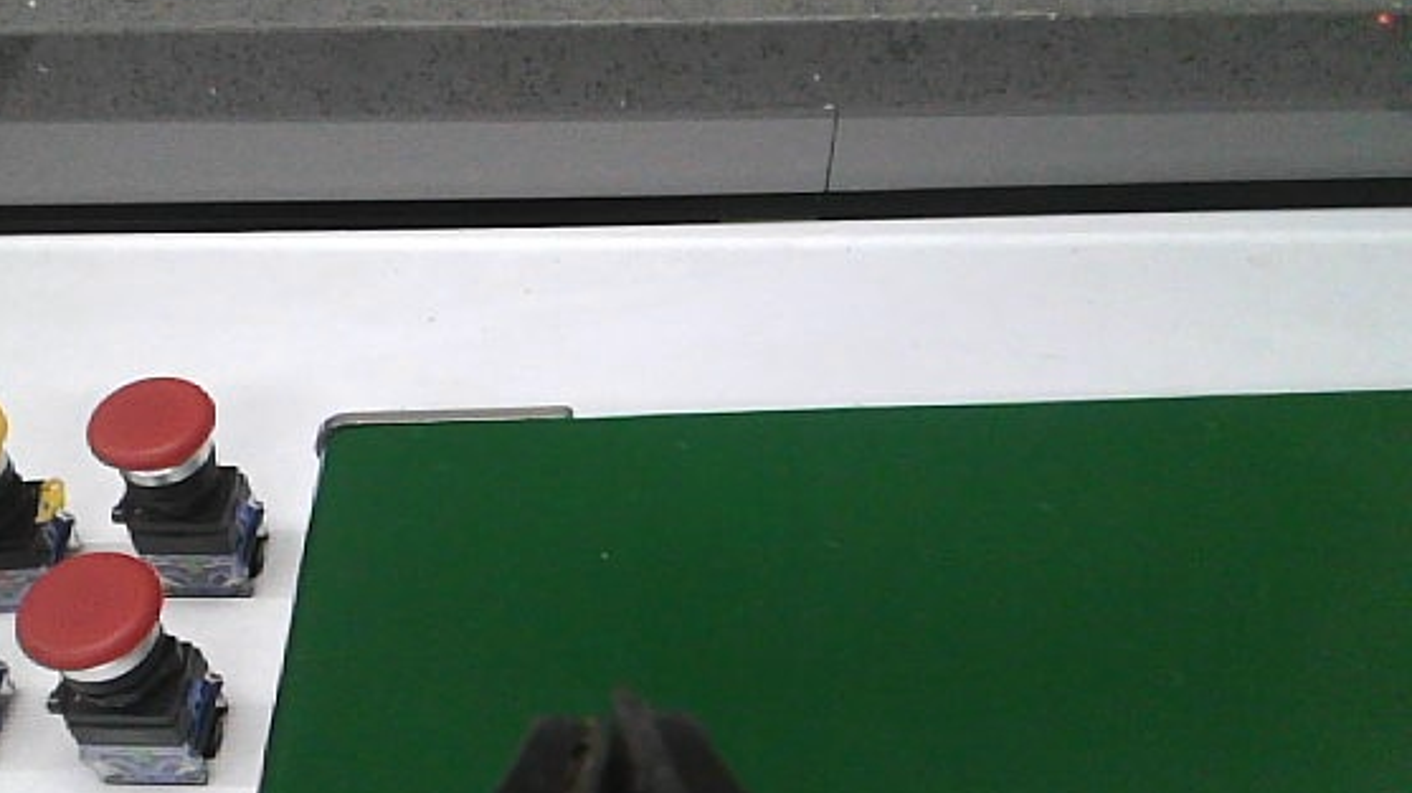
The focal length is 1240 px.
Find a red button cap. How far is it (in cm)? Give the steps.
Location: (153, 426)
Opposite edges: (89, 424), (214, 424)
Apparent size = 214 − 89 = 125 px
Actual size ≈ 3.7 cm
Distance from the camera = focal length × actual size ÷ apparent size = 1240 × 3.7 ÷ 125 = 36.7 cm
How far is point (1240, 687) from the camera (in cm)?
31.5
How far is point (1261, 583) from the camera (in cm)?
33.5
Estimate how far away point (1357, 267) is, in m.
0.524
